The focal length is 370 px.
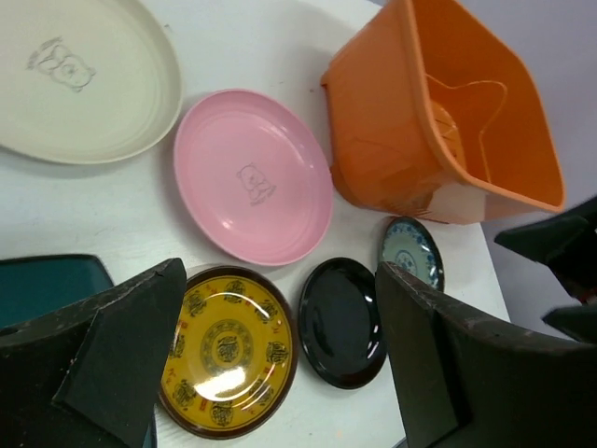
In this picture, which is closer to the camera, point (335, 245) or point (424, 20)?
point (335, 245)

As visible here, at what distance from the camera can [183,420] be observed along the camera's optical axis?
0.30m

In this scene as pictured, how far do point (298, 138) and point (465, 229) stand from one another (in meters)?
0.42

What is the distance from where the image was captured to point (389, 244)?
0.53 meters

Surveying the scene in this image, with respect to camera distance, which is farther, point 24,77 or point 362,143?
point 362,143

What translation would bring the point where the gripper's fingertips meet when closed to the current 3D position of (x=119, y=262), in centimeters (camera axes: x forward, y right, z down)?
(15.9, -14.0, 1.3)

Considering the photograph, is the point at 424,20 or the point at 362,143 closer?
the point at 362,143

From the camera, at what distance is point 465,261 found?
66.9cm

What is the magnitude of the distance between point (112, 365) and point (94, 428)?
1.4cm

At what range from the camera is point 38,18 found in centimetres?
31.3

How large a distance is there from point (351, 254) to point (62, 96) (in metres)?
0.36

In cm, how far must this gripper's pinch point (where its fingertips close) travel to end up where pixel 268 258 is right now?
24.5

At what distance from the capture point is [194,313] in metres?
0.33

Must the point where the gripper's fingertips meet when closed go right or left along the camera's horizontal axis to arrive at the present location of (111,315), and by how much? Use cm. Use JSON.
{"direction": "left", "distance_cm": 4.0}

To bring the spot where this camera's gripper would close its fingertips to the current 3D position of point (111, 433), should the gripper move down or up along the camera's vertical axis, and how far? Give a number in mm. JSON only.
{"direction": "down", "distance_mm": 36}

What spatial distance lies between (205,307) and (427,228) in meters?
0.42

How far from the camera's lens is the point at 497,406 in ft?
0.20

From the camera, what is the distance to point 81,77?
1.057ft

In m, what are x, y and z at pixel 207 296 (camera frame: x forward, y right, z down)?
(0.345, -0.079, 0.065)

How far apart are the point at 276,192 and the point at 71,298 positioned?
237mm

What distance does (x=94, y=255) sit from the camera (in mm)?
280

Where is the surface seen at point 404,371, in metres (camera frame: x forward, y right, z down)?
(0.109, 0.034, 0.043)

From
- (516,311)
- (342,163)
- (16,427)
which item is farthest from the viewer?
(516,311)

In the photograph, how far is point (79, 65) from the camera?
0.32 metres

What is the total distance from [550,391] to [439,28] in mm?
618

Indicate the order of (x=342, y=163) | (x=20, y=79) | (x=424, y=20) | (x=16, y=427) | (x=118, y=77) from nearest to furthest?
(x=16, y=427) → (x=20, y=79) → (x=118, y=77) → (x=342, y=163) → (x=424, y=20)

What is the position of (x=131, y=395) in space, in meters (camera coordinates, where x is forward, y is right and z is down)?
(0.103, -0.045, 0.047)
